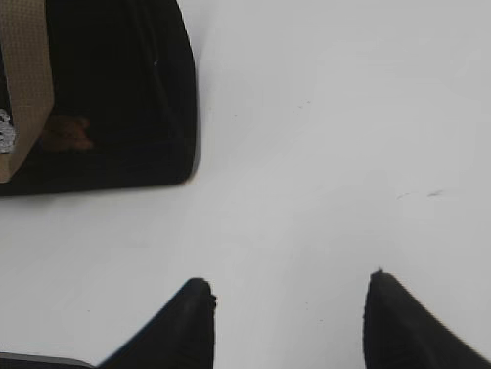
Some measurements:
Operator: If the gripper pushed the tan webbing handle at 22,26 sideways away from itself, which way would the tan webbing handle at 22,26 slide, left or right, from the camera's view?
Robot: left
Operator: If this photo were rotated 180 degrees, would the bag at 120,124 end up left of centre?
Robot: no
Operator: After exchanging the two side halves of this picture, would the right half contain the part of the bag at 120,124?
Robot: yes
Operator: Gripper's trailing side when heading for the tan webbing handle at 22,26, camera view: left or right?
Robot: right
